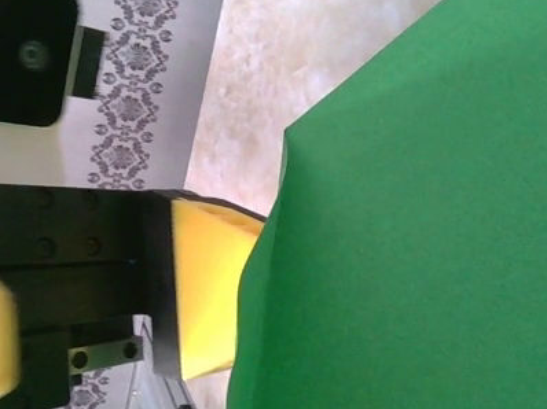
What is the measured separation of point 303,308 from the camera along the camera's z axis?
13.1 centimetres

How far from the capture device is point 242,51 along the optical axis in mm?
527

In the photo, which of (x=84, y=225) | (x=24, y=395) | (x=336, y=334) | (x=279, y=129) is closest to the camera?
(x=336, y=334)

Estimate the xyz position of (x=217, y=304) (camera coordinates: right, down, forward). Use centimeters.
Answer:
(-1.6, 2.9, 15.3)

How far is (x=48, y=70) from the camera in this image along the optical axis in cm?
15.8

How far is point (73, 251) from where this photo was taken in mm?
163

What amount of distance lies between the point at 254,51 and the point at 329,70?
140 mm

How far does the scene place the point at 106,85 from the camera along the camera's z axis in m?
0.62

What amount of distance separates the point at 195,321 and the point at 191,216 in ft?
0.10

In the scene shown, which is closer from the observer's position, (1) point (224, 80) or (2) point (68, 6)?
(2) point (68, 6)

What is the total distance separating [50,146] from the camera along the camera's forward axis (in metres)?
0.17

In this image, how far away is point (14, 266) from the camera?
151 millimetres

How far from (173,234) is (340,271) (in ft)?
0.19

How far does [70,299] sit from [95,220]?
27mm

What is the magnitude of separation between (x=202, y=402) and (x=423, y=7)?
393 millimetres

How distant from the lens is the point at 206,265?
0.16 metres

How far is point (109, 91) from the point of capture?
0.62 metres

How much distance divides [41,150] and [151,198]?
0.122 ft

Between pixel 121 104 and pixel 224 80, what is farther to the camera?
pixel 121 104

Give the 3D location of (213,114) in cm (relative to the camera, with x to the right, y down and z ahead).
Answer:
(-6.4, -9.4, 57.8)

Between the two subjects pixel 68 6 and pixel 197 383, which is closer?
pixel 68 6

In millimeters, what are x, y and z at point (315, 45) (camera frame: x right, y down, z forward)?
(29, -113, 403)

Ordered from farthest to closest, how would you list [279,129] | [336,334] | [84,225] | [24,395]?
[279,129] > [84,225] > [24,395] > [336,334]
